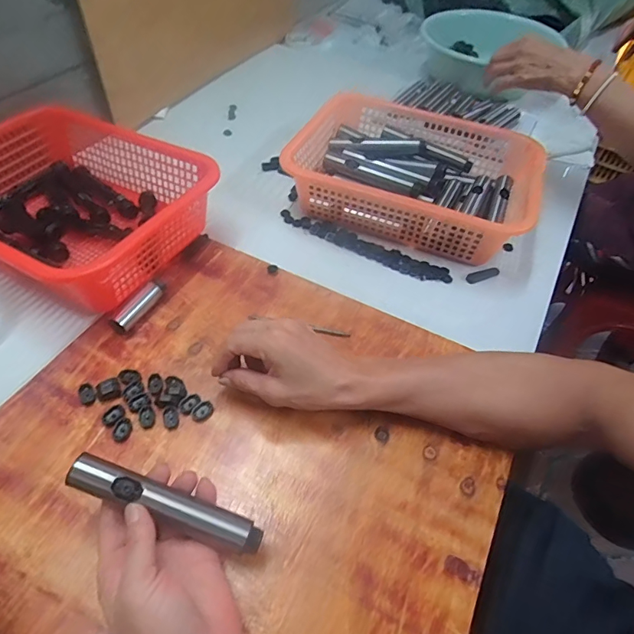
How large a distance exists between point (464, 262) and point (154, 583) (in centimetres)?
50.9

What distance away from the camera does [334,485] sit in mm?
402

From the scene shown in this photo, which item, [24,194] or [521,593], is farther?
[24,194]

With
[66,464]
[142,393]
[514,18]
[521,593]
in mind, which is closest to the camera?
[66,464]

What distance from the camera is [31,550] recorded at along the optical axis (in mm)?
357

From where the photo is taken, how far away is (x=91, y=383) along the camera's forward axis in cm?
45.0

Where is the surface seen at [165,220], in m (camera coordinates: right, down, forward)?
(-0.178, -0.113, 0.524)

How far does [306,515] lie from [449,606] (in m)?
0.130

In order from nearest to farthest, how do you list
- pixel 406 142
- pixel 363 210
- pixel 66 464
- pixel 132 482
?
pixel 132 482 → pixel 66 464 → pixel 363 210 → pixel 406 142

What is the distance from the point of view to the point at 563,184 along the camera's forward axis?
772mm

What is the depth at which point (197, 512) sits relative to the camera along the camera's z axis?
0.341 metres

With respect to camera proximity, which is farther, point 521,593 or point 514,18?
point 514,18

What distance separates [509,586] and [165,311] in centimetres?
49.6

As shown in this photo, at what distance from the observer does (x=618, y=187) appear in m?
0.948

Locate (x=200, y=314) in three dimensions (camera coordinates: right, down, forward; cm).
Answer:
(-13.4, -0.3, 51.8)

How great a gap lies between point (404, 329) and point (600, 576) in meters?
0.352

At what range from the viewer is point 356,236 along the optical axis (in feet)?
2.104

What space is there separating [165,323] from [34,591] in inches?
10.48

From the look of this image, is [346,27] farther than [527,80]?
Yes

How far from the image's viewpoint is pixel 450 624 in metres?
0.342

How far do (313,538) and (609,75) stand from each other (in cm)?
69.8

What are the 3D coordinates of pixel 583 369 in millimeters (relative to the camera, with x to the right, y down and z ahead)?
(242, 48, 408)

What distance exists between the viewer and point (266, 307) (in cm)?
53.0
